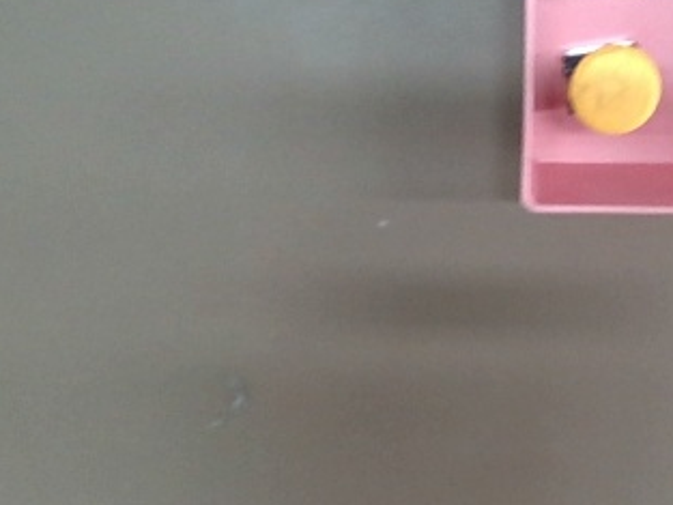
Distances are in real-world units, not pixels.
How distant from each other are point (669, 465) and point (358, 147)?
0.276 meters

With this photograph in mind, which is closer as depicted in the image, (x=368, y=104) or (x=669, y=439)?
(x=368, y=104)

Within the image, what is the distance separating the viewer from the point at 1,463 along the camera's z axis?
0.556 m

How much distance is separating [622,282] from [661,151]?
0.078 metres

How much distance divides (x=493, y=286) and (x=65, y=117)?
0.249 metres

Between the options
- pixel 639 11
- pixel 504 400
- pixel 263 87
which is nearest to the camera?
pixel 639 11

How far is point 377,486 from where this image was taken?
1.726 ft

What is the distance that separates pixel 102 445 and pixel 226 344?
4.31 inches

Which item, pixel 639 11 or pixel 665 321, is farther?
pixel 665 321

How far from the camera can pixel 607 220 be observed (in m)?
0.454

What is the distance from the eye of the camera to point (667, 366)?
18.66 inches

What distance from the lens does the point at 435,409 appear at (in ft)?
1.653

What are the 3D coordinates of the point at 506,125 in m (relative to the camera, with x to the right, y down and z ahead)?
(0.092, -0.068, 0.447)

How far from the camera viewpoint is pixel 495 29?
433mm

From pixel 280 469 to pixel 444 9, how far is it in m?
0.294

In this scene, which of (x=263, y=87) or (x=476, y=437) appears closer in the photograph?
(x=263, y=87)

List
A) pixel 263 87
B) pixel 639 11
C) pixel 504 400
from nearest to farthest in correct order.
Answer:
pixel 639 11 < pixel 263 87 < pixel 504 400

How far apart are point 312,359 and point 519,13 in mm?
229

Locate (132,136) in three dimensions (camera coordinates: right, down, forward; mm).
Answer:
(-107, -61, 478)

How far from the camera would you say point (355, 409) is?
0.511 m

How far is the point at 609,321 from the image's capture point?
471mm

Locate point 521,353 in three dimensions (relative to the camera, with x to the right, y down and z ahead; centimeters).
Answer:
(11.0, 6.0, 48.5)

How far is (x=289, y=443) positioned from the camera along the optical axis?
52.4 centimetres
